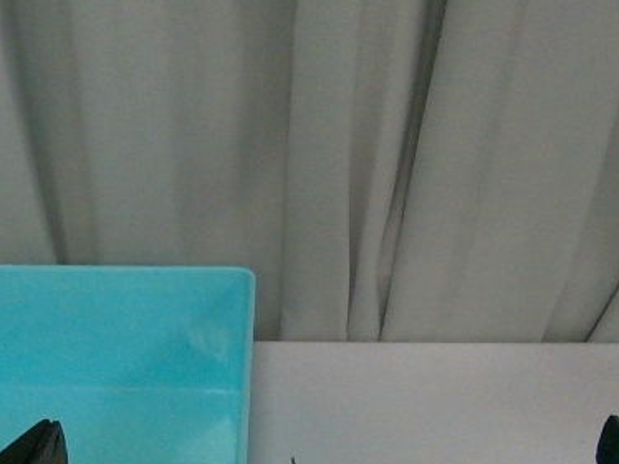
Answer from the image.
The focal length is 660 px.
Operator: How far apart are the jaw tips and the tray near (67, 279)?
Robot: approx 0.378 meters
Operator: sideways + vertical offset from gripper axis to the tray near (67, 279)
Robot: left: 0.142 meters and down: 0.152 meters
